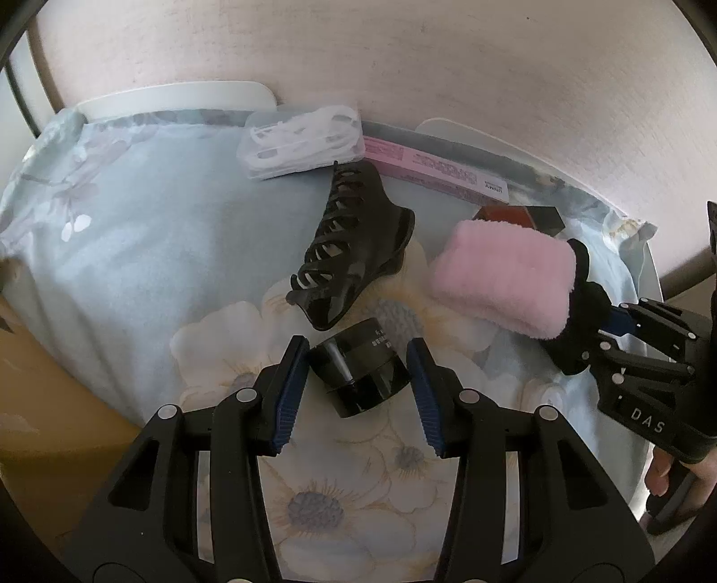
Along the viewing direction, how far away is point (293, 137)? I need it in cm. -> Roughly 16.8 centimeters.
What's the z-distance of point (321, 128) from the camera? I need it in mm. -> Approximately 168 millimeters.
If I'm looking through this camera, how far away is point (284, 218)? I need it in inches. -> Roughly 6.1 inches.
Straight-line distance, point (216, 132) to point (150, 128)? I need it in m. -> Close to 0.084 meters.
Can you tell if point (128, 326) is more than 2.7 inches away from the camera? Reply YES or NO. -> YES
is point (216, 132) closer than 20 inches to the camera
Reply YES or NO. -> YES
